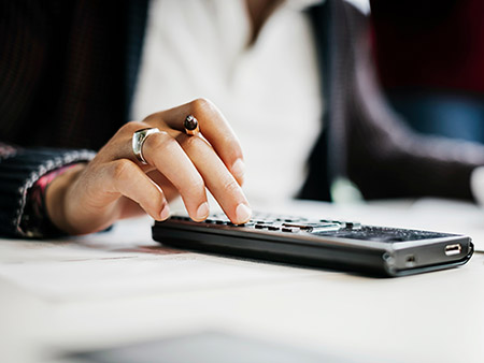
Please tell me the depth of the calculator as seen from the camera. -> 413 mm
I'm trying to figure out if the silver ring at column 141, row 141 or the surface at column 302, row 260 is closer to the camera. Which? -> The surface at column 302, row 260
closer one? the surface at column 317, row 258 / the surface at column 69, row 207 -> The surface at column 317, row 258
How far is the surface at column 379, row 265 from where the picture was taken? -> 395 mm
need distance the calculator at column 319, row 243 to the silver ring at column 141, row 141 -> 139 mm
